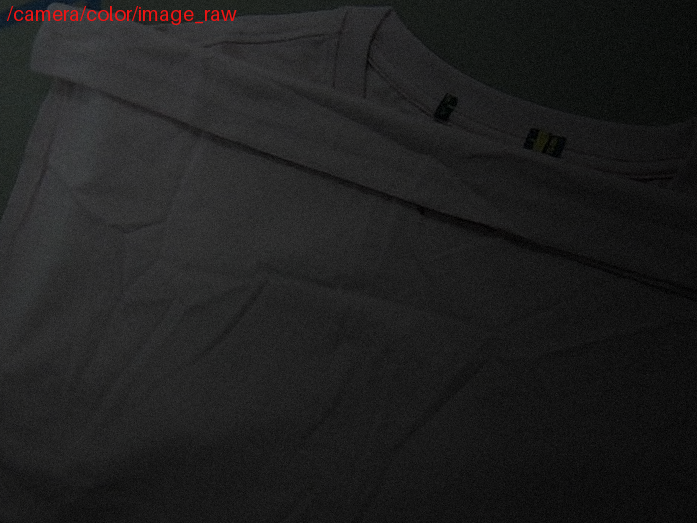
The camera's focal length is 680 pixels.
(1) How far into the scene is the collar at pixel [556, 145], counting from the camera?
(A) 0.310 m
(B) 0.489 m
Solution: A
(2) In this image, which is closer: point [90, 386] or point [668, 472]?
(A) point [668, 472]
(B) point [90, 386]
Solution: A
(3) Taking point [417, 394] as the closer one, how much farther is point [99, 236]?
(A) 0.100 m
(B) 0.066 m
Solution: B
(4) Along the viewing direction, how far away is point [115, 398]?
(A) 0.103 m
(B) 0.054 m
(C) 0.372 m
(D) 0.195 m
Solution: C
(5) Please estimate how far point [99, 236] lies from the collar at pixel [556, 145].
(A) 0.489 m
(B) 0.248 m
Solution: B
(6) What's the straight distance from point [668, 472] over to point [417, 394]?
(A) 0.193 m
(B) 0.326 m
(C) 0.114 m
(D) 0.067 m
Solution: C
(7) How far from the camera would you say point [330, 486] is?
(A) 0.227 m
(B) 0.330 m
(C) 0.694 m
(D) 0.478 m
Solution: B
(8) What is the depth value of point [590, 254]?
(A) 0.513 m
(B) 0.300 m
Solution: B
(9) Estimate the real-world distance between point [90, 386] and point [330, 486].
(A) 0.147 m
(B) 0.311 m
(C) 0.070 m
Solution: A
